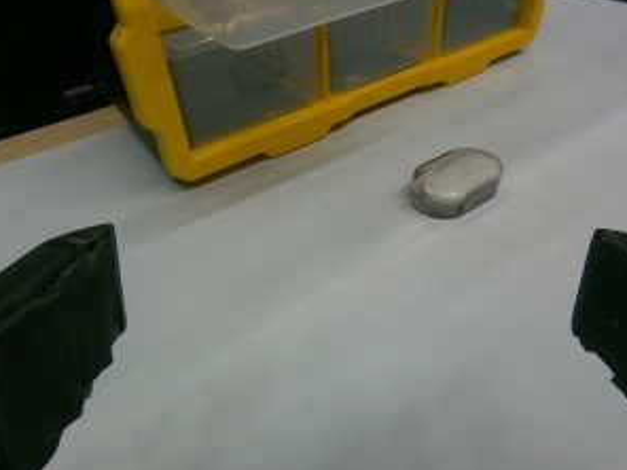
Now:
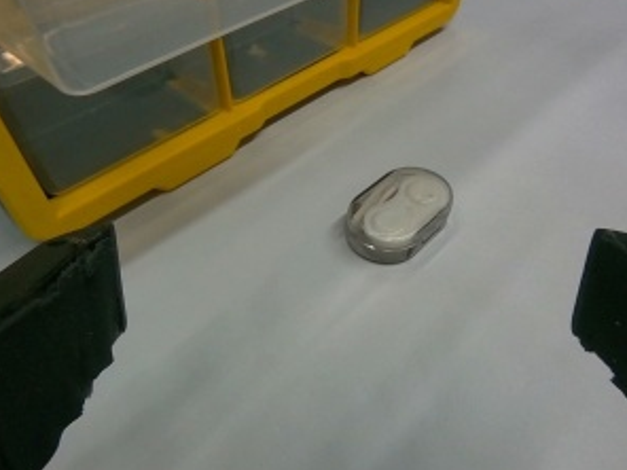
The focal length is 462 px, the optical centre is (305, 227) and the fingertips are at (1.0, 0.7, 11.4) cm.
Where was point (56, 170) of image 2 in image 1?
[195, 130]
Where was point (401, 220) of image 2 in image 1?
[455, 183]
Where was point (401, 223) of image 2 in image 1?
[455, 185]
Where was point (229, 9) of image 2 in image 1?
[335, 6]
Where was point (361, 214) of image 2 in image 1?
[422, 179]
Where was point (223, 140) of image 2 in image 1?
[319, 123]
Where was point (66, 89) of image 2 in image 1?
[230, 45]
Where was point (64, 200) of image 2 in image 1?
[199, 150]
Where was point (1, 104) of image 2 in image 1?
[173, 72]
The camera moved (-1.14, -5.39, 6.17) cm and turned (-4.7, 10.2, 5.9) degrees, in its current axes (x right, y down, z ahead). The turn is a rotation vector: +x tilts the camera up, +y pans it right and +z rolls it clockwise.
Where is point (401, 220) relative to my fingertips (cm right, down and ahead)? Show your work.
In image 1: (455, 183)
Lens distortion: small
With the camera's turn undone = (455, 183) rotated by (4.7, -10.2, -5.9) degrees = (363, 136)
Parallax in y = 136 - 220 = -84 px
Pixels from centre = 136 - 227 = -91 px
Depth = (focal length × move down - pixels from centre × move ahead) / parallax = (462 × (-5.39) - (-91) × 6.17) / (-84) = (-2490.18 - (-561.47)) / (-84) = -1928.71 / (-84) = 23.0 cm
Right of the camera = (x - centre x) × depth / focal length = (401 - 305) × 23.0 / 462 = 4.8 cm
Down from the camera = (y - centre y) × depth / focal length = (220 - 227) × 23.0 / 462 = -0.3 cm
From the fingertips = (right, down, depth) - fingertips = (4.8, -0.3, 23.0) - (1.0, 0.7, 11.4) = (3.8, -1.0, 11.6) cm
Is that point where the fingertips would close? no
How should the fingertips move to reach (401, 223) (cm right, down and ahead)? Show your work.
In image 1: (455, 185)
Lens distortion: small
With the camera's turn undone = (455, 185) rotated by (4.7, -10.2, -5.9) degrees = (363, 138)
Parallax in y = 138 - 223 = -85 px
Pixels from centre = 138 - 227 = -89 px
Depth = (focal length × move down - pixels from centre × move ahead) / parallax = (462 × (-5.39) - (-89) × 6.17) / (-85) = (-2490.18 - (-549.13)) / (-85) = -1941.05 / (-85) = 22.8 cm
Right of the camera = (x - centre x) × depth / focal length = (401 - 305) × 22.8 / 462 = 4.7 cm
Down from the camera = (y - centre y) × depth / focal length = (223 - 227) × 22.8 / 462 = -0.2 cm
From the fingertips = (right, down, depth) - fingertips = (4.7, -0.2, 22.8) - (1.0, 0.7, 11.4) = (3.7, -0.9, 11.4) cm
Is that point where the fingertips would close? no
